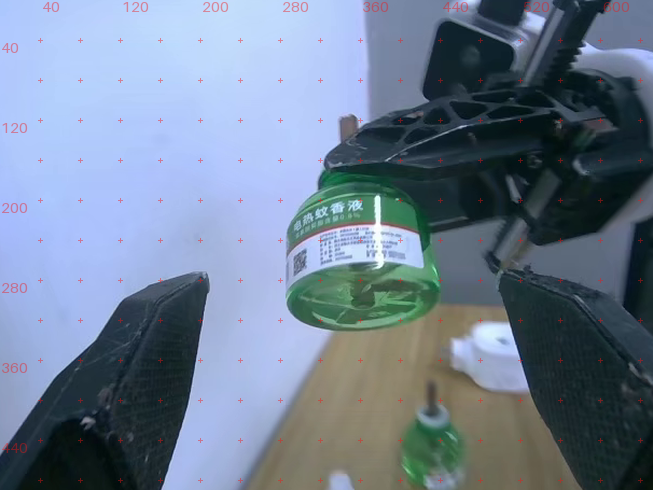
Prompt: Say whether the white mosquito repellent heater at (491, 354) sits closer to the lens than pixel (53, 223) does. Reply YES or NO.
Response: NO

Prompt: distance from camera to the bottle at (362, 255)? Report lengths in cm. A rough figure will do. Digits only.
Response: 10

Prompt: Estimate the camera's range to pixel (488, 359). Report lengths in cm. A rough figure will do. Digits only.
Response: 39

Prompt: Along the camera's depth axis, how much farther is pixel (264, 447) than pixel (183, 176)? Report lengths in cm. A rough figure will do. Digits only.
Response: 9

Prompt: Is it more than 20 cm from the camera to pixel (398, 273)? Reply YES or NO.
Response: NO

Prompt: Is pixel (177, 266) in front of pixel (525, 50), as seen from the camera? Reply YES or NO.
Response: NO

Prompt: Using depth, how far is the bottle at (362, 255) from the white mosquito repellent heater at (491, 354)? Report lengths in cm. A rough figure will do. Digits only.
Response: 33

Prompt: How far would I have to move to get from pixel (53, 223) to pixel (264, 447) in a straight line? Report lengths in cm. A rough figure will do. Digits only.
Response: 26

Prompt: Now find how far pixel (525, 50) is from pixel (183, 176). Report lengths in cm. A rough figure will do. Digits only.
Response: 19

